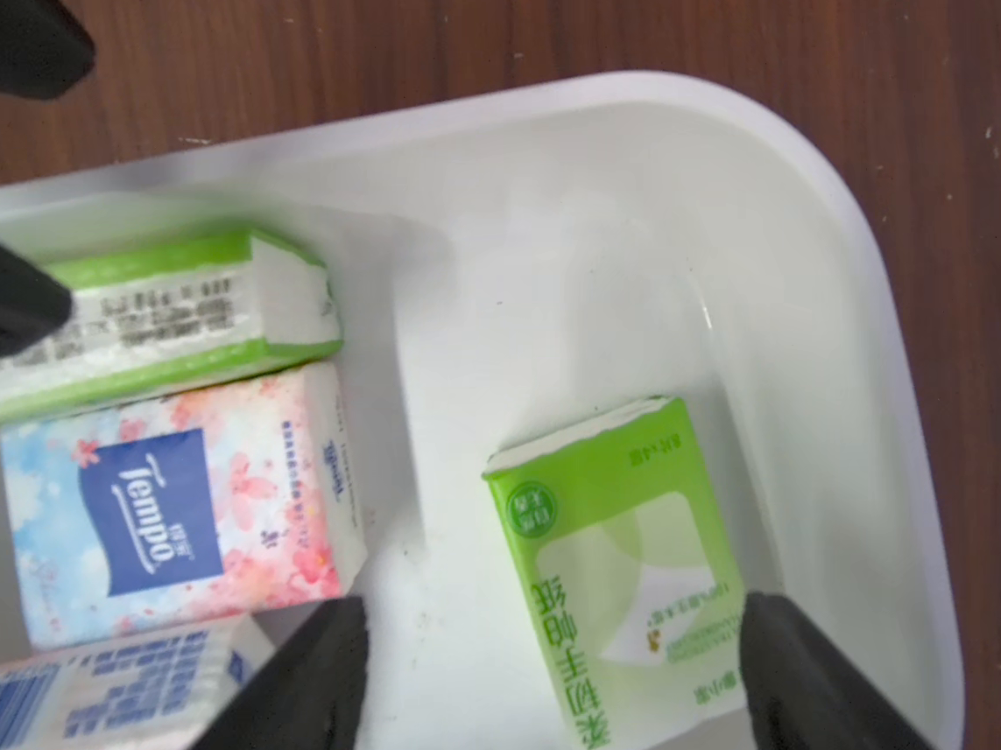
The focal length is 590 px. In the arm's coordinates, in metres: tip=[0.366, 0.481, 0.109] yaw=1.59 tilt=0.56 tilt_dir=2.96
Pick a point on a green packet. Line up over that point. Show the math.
Green packet: pixel (605, 501)
Going straight down, the gripper lands at: (518, 542)
Gap right in the image ≈ 0.021 m
Gap up in the image ≈ 0.009 m
Image right, in the arm's axes = (cos(yaw), sin(yaw)) = (cos(1.59), sin(1.59)) = (-0.019, 1.000)
Image up, in the arm's axes = (-sin(yaw), cos(yaw)) = (-1.000, -0.019)
Move = gap right × image right + gap up × image up = 0.021 × (-0.019, 1.000) + 0.009 × (-1.000, -0.019) = (-0.009, 0.021) m
New position = tip + move = (0.366, 0.481) + (-0.009, 0.021) = (0.357, 0.502) m
Distance to move = √((-0.009)² + 0.021²) = 0.023 m
Lined up to begin with (within 0.02 m)? 0.023 ≥ 0.02, so no
